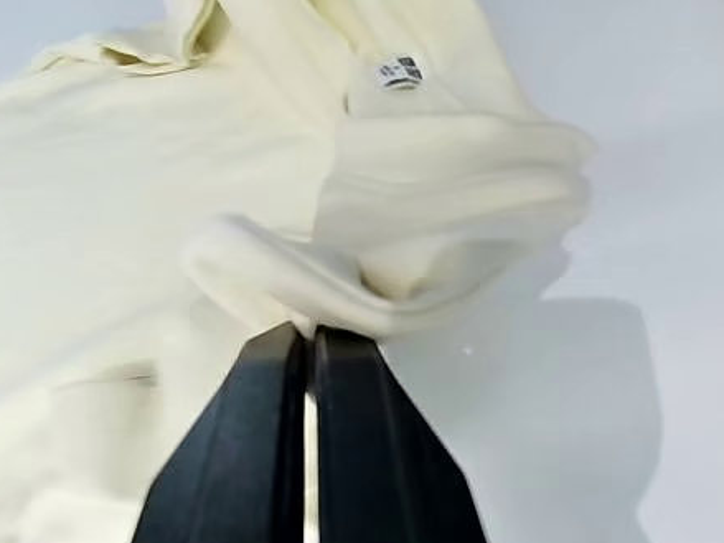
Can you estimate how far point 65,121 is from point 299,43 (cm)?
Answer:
17 cm
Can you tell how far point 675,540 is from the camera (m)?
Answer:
0.12 m
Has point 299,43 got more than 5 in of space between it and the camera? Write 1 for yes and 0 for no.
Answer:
1
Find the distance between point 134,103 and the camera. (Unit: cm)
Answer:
28 cm
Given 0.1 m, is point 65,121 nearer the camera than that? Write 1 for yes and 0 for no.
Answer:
0
